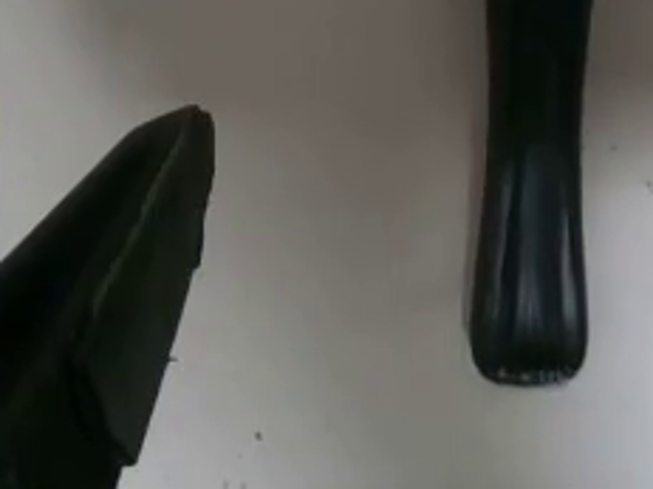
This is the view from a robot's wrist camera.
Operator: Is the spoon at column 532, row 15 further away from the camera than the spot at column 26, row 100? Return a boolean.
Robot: false
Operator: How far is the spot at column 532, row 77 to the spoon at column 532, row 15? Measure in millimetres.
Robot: My estimate is 11 mm.
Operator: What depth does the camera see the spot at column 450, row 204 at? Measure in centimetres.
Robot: About 18.0 cm.
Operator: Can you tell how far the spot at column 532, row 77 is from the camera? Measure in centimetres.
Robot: 15.0 cm from the camera.
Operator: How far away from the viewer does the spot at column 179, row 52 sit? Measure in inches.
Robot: It's about 7.0 in away.
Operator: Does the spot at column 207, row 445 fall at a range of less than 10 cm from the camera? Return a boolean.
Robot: false
